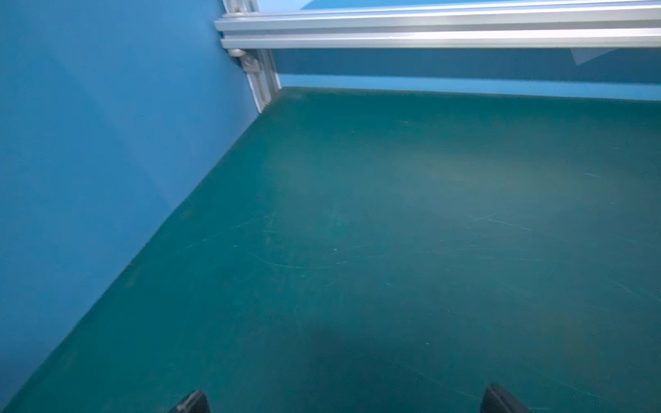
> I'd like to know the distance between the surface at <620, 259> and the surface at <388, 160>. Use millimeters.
approximately 195 mm
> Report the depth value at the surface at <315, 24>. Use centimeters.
approximately 34 cm
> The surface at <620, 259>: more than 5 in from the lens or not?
yes
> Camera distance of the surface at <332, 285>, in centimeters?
approximately 20 cm
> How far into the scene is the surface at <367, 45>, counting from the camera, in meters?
approximately 0.34 m
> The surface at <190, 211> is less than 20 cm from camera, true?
no
